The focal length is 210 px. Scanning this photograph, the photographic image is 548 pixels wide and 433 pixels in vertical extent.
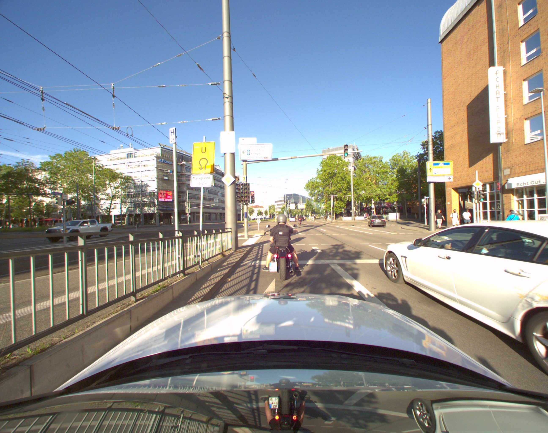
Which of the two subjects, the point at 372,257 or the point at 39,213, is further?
the point at 39,213

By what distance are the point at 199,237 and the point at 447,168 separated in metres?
21.9

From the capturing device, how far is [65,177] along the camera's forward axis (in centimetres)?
5060

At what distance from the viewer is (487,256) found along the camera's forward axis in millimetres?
2573

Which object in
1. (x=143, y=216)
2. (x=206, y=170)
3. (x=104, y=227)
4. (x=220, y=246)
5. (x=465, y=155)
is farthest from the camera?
(x=143, y=216)

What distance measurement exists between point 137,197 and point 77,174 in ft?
55.9

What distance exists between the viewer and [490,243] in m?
2.62

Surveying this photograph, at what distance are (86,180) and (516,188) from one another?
73185 millimetres

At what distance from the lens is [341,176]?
59.0 m

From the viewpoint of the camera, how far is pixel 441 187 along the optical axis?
106 ft

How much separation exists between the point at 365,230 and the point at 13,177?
61.4 meters

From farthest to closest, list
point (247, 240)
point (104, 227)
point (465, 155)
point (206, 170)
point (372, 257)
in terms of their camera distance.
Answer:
point (104, 227)
point (465, 155)
point (247, 240)
point (372, 257)
point (206, 170)

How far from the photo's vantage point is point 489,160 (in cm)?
1707

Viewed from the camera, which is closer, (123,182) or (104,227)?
(104,227)

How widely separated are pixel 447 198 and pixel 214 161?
2511cm

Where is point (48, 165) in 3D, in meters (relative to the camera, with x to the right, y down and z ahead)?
(-54.10, -11.66, 48.47)

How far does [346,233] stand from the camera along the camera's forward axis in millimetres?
17398

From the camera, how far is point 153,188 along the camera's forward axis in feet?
213

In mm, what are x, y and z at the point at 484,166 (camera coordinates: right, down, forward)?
(17646, -4158, 17521)

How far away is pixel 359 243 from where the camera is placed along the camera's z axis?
37.5 ft

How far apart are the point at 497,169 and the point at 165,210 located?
73.2m

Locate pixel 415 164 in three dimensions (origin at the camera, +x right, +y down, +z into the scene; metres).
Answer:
(40.10, -14.62, 59.91)

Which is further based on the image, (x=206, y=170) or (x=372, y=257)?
(x=372, y=257)
